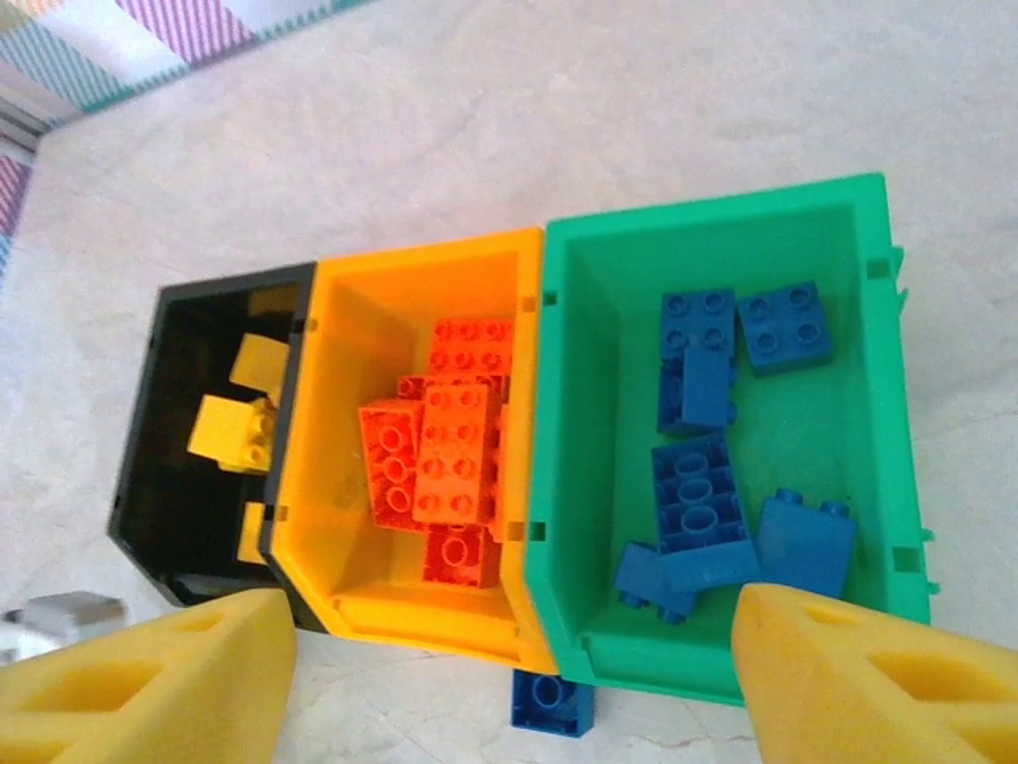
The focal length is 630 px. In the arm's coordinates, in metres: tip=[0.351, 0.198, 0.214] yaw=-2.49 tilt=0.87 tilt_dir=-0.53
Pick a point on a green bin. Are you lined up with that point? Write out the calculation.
Green bin: at (597, 398)
Spot straight below the gripper: (694, 602)
Error right in the picture ≈ -0.031 m
Error up in the picture ≈ 0.084 m
Picture right, in the arm's axes = (cos(yaw), sin(yaw)) = (cos(-2.49), sin(-2.49)) = (-0.795, -0.606)
Picture up, in the arm's axes = (-sin(yaw), cos(yaw)) = (0.606, -0.795)
Move = error right × picture right + error up × picture up = -0.031 × (-0.795, -0.606) + 0.084 × (0.606, -0.795) = (0.076, -0.048) m
Goal = tip + move = (0.351, 0.198) + (0.076, -0.048) = (0.427, 0.150) m
Length of the move = √(0.076² + (-0.048)²) = 0.090 m
Lined up (within 0.02 m)? 0.090 ≥ 0.02, so no
